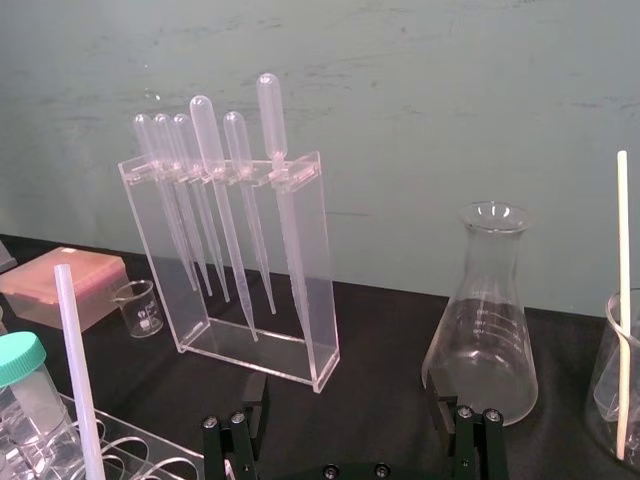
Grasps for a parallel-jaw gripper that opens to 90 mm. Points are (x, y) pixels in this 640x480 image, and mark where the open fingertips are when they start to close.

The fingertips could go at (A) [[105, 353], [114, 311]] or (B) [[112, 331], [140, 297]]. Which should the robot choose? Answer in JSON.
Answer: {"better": "B", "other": "slips"}

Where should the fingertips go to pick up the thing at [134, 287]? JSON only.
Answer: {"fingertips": [[112, 325], [169, 302]]}

